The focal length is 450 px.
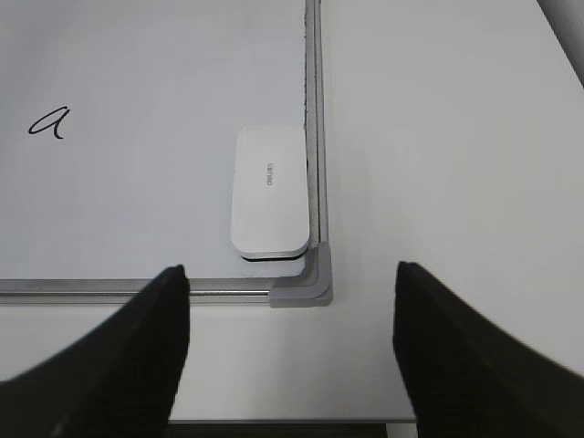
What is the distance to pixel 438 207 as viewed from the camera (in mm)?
385

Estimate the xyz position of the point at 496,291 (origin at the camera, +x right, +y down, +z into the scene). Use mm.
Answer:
(153, 67, 340)

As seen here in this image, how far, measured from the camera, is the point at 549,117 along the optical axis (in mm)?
435

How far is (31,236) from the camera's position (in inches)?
15.00

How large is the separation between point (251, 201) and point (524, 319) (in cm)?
22.3

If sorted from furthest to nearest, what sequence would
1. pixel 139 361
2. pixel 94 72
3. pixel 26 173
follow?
pixel 94 72, pixel 26 173, pixel 139 361

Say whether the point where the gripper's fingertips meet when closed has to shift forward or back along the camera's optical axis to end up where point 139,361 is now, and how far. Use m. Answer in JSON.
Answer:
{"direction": "back", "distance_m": 0.037}

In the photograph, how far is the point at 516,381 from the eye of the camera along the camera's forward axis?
0.229ft

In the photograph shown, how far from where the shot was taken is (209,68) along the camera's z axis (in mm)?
493

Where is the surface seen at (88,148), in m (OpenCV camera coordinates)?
(-0.197, -0.052, 0.434)

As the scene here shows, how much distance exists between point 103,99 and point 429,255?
36.0 cm

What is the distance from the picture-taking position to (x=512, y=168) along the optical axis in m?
0.403

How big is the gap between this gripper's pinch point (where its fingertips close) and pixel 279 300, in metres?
0.218

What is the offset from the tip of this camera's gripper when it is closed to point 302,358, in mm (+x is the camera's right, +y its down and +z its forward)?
(7, 86, 200)

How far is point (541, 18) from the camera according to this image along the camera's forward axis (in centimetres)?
52.0

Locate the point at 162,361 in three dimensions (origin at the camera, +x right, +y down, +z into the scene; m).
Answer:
(-0.028, 0.034, 0.097)

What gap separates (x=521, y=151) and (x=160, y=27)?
42.1cm

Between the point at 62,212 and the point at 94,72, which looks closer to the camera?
the point at 62,212

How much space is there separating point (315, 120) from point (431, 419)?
0.367 metres

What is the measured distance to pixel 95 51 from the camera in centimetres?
51.7

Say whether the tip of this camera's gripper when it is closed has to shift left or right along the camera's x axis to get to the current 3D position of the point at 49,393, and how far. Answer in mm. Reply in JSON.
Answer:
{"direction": "left", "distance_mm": 34}

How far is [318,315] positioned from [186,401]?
0.358 ft

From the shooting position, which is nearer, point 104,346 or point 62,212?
point 104,346

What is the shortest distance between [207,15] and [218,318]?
380 mm

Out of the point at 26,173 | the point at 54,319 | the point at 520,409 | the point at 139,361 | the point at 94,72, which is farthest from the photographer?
the point at 94,72

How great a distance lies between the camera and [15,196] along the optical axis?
1.331ft

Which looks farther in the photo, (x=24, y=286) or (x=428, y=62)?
(x=428, y=62)
